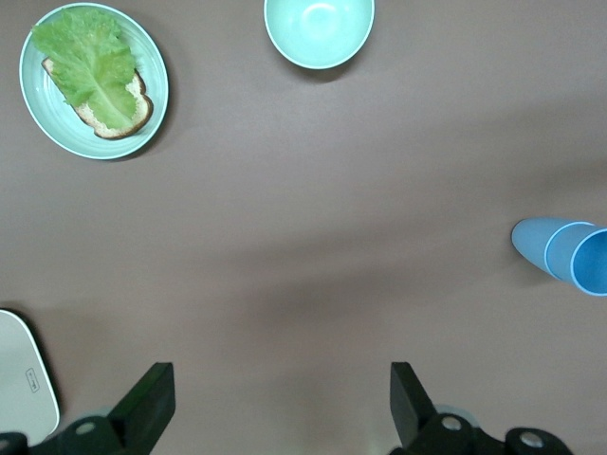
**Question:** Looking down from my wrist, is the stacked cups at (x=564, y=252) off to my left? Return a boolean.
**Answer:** false

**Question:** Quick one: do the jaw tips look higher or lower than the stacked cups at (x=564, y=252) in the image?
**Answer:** lower

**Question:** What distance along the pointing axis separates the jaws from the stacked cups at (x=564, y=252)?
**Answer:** 261mm

